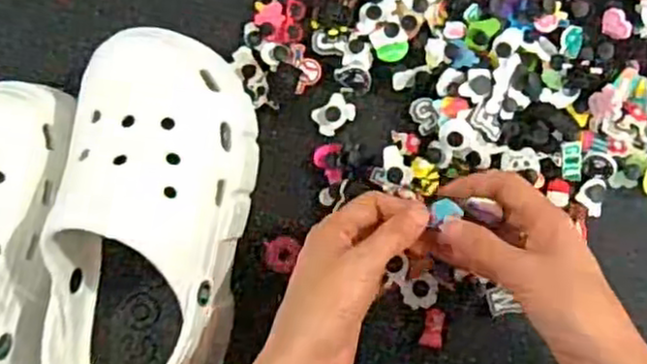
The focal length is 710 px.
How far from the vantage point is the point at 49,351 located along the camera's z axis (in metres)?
0.459

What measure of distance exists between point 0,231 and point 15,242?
0.044ft

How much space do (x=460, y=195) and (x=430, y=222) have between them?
0.083 feet

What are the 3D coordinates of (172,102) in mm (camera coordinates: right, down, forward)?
(-92, -52, 455)

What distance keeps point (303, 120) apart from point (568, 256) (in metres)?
0.217

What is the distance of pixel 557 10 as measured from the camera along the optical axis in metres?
0.496

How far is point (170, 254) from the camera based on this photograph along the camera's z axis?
0.443m

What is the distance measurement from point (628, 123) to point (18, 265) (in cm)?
41.0

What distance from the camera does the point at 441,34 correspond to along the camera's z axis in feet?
1.653

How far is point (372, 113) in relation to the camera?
1.698ft

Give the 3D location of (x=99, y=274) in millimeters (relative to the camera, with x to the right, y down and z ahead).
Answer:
(-139, 55, 482)

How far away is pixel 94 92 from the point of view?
0.460 meters

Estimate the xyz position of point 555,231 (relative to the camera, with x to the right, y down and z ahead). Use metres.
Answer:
(0.134, 0.028, 0.401)

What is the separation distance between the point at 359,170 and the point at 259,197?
0.246 feet

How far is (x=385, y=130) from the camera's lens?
514 millimetres

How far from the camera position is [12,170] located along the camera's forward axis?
1.536ft

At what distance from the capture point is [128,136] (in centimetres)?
44.9

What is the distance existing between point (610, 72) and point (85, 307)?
38.2cm

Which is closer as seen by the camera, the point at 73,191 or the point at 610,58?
the point at 73,191
